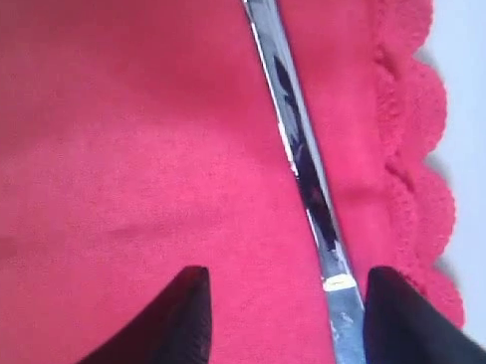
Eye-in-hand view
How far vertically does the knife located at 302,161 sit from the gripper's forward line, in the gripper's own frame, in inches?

up: 0.7 in

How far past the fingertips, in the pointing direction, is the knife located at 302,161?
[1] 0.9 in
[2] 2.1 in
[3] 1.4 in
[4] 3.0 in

[2]

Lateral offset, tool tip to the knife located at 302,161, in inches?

right: 0.2 in

